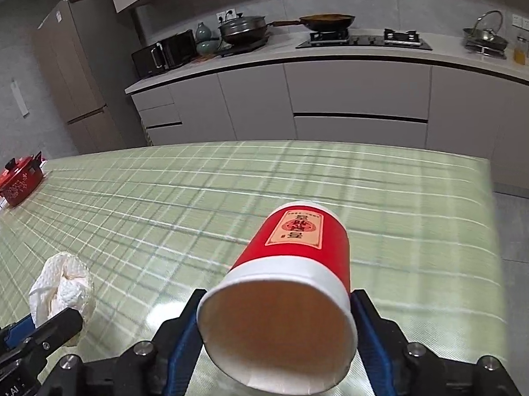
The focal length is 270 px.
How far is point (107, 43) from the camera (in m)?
1.525
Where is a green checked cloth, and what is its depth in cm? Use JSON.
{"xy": [158, 221], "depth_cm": 32.1}
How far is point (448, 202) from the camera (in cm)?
24.5
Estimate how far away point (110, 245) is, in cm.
30.9
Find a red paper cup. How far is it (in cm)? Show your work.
Location: (271, 345)
Endpoints: (198, 307), (349, 294)
Span in the image = √((349 - 198)² + (307 - 294)²) = 152 px
True span ≈ 5.4 cm
Depth = focal length × true span / span in the image = 270 × 5.4 / 152 = 9.6 cm
